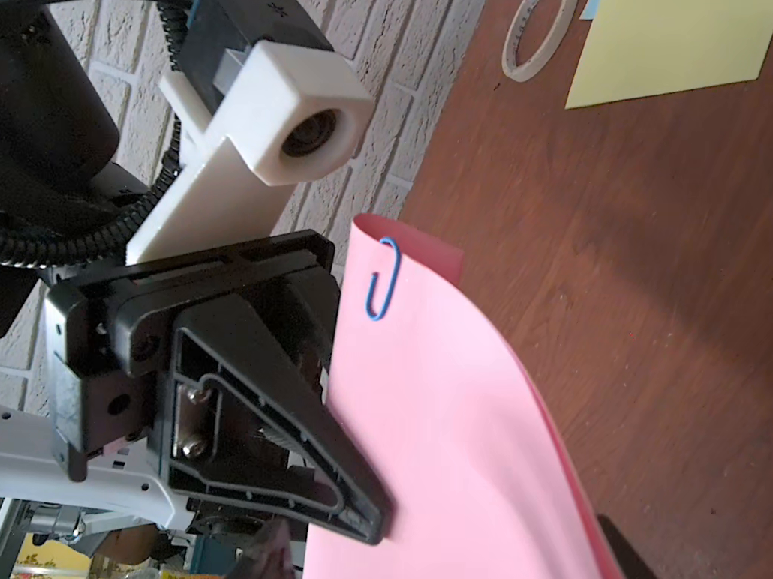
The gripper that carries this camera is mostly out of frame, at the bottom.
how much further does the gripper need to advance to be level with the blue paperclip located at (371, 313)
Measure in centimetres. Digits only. 5.0
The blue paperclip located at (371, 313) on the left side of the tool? Yep
